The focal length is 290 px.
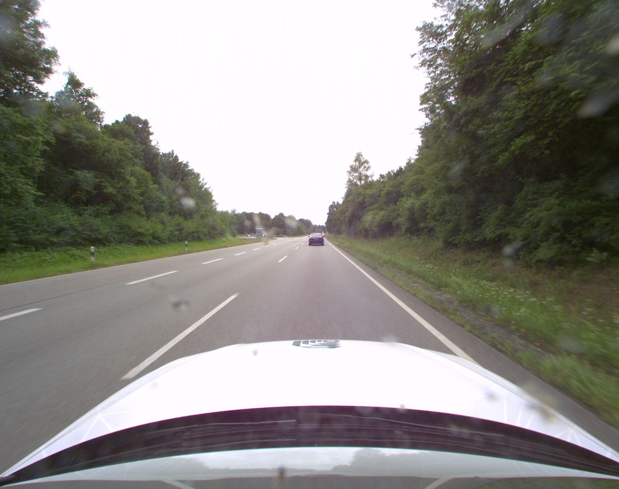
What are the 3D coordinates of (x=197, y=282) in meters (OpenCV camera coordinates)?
(-3.55, 1.17, 9.23)

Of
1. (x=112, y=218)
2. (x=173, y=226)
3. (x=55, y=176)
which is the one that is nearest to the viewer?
(x=55, y=176)

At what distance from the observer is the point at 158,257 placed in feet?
65.3

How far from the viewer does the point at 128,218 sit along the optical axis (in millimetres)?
25726

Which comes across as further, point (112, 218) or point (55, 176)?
point (112, 218)

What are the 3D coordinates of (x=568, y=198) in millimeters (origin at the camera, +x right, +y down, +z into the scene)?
(7008, -1221, 7704)

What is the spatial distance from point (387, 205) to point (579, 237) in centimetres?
2361

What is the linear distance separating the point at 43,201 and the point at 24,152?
14.5 feet

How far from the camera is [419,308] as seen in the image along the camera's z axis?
574 cm

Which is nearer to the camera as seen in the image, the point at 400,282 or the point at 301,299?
the point at 301,299

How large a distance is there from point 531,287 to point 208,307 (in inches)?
315

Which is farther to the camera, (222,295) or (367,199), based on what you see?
(367,199)

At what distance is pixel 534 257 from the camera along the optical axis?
8.10m

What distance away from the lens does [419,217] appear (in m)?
19.9

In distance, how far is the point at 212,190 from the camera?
57.4 meters

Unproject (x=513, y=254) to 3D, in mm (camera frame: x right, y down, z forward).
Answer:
(6718, 330, 9511)

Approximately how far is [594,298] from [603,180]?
3.24 metres

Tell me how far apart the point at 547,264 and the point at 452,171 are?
201 inches

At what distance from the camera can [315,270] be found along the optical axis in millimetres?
11668

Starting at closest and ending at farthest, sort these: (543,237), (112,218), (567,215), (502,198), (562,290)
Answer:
(562,290), (567,215), (543,237), (502,198), (112,218)

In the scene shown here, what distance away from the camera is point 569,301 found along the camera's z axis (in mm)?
6403

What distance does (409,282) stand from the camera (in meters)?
8.36

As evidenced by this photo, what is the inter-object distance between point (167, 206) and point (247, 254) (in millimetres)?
17926
